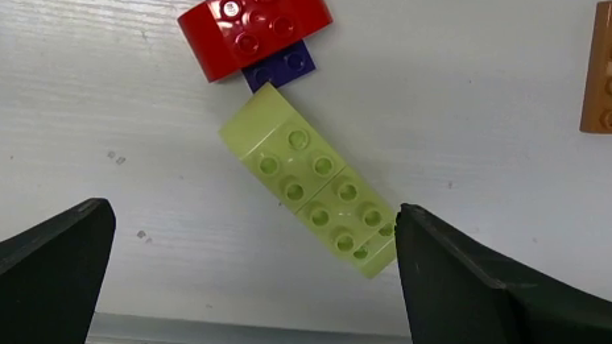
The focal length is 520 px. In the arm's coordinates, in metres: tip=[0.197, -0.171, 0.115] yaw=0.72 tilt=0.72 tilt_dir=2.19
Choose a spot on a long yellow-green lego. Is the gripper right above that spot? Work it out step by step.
Long yellow-green lego: at (267, 135)
Where the gripper would land: (241, 168)
Error right in the image ≈ 0.010 m
Error up in the image ≈ 0.013 m
Image right, in the arm's axes = (cos(yaw), sin(yaw)) = (cos(0.72), sin(0.72)) = (0.752, 0.659)
Image up, in the arm's axes = (-sin(yaw), cos(yaw)) = (-0.659, 0.752)
Move = error right × image right + error up × image up = 0.010 × (0.752, 0.659) + 0.013 × (-0.659, 0.752) = (-0.001, 0.016) m
Target = tip + move = (0.197, -0.171) + (-0.001, 0.016) = (0.196, -0.155) m
Length of the move = √((-0.001)² + 0.016²) = 0.016 m
Lined up (within 0.02 m)? 0.016 < 0.02, so yes
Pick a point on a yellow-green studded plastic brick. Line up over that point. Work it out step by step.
Yellow-green studded plastic brick: at (346, 214)
Where the gripper would land: (241, 168)
Error right in the image ≈ 0.045 m
Error up in the image ≈ -0.020 m
Image right, in the arm's axes = (cos(yaw), sin(yaw)) = (cos(0.72), sin(0.72)) = (0.752, 0.659)
Image up, in the arm's axes = (-sin(yaw), cos(yaw)) = (-0.659, 0.752)
Move = error right × image right + error up × image up = 0.045 × (0.752, 0.659) + (-0.020) × (-0.659, 0.752) = (0.047, 0.015) m
Target = tip + move = (0.197, -0.171) + (0.047, 0.015) = (0.244, -0.156) m
Length of the move = √(0.047² + 0.015²) = 0.049 m
Lined up before the move (within 0.02 m)? 0.049 ≥ 0.02, so no
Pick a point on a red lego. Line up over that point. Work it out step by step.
Red lego: at (276, 7)
Where the gripper would land: (241, 168)
Error right in the image ≈ 0.015 m
Error up in the image ≈ 0.065 m
Image right, in the arm's axes = (cos(yaw), sin(yaw)) = (cos(0.72), sin(0.72)) = (0.752, 0.659)
Image up, in the arm's axes = (-sin(yaw), cos(yaw)) = (-0.659, 0.752)
Move = error right × image right + error up × image up = 0.015 × (0.752, 0.659) + 0.065 × (-0.659, 0.752) = (-0.032, 0.059) m
Target = tip + move = (0.197, -0.171) + (-0.032, 0.059) = (0.165, -0.112) m
Length of the move = √((-0.032)² + 0.059²) = 0.067 m
Lined up before the move (within 0.02 m)? 0.067 ≥ 0.02, so no
